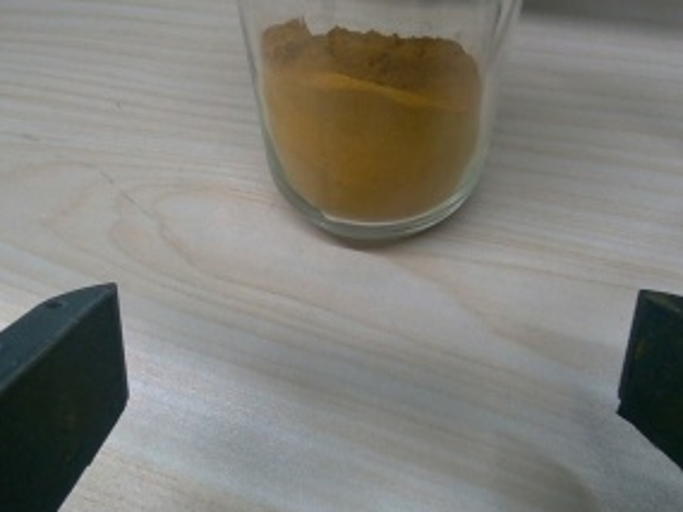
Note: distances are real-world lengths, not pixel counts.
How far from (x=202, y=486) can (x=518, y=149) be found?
11.5 centimetres

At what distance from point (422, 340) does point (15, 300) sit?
92 millimetres

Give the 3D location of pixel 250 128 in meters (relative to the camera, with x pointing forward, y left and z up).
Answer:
(0.153, 0.027, 0.038)

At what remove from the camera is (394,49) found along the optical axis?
8.9 centimetres

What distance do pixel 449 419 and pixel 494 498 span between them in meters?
0.015

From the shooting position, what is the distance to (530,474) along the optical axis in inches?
3.58

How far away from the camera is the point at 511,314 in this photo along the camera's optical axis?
11.2cm

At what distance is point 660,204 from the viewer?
0.130 metres

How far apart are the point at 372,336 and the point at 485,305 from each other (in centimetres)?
2.6

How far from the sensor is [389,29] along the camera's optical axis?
0.287 feet

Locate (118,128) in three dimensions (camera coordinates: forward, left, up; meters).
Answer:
(0.155, 0.067, 0.039)

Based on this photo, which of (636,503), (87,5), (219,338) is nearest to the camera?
(636,503)

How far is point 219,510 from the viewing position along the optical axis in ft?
0.287

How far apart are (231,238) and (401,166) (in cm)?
4.6

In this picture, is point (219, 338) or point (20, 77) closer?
point (219, 338)

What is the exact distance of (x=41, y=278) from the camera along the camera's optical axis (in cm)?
12.0

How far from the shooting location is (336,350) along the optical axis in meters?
0.107

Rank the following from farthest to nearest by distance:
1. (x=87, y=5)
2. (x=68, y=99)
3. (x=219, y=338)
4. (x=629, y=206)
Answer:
(x=87, y=5)
(x=68, y=99)
(x=629, y=206)
(x=219, y=338)

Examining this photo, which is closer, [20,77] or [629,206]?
[629,206]

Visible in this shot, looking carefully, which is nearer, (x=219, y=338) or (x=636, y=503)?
(x=636, y=503)

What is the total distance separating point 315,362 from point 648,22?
170 millimetres

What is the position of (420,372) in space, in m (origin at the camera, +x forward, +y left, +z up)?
(0.103, -0.016, -0.023)

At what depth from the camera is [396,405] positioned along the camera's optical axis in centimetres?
9.9
